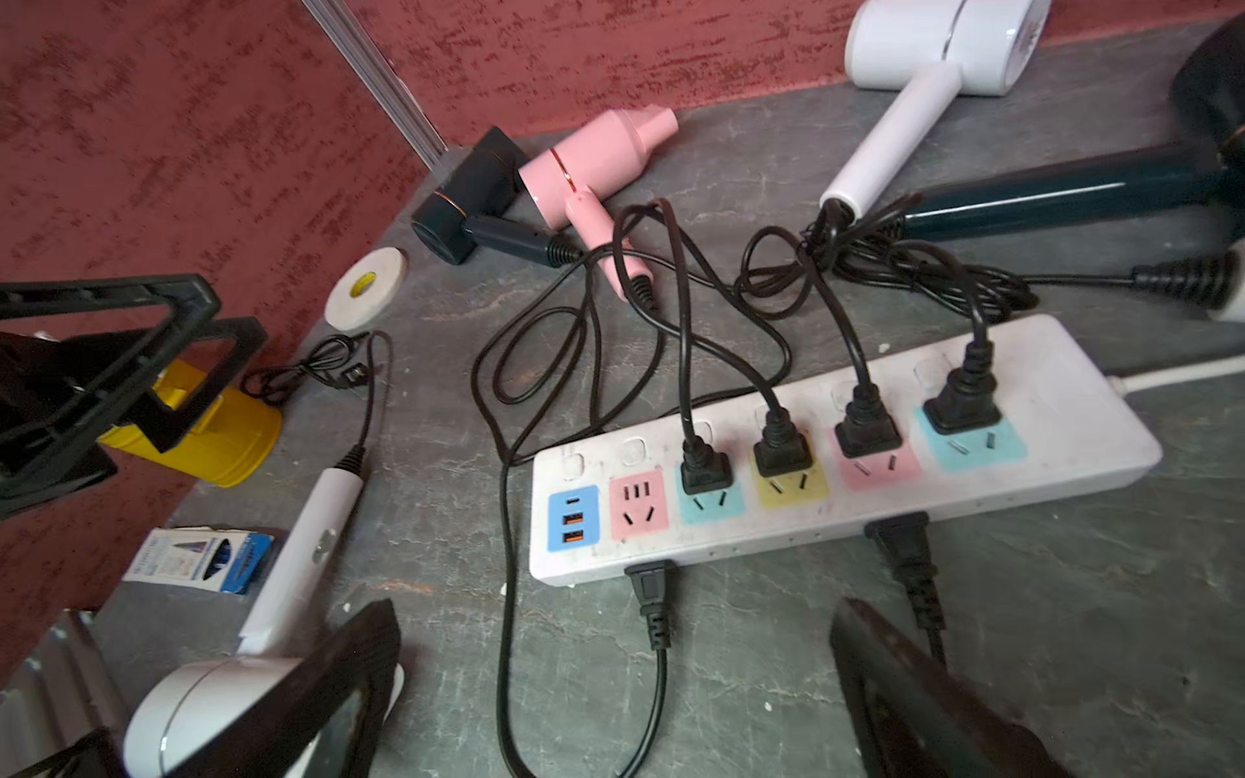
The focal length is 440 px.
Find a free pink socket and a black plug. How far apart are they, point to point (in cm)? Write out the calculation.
Free pink socket: pixel (637, 493), depth ≈ 25.8 cm
Black plug: pixel (784, 455), depth ≈ 22.0 cm
Difference in the image plane ≈ 7.7 cm
Depth difference = 25.8 - 22.0 = 3.8 cm
Distance = √(difference in the image plane² + depth difference²) = √(7.7² + 3.8²) = 8.6 cm
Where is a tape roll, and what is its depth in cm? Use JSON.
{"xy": [365, 290], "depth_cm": 57.3}
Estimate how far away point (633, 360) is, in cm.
34.7
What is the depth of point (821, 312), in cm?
30.3
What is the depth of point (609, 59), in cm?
51.7
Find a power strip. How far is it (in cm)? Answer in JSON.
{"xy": [1070, 441], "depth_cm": 19.1}
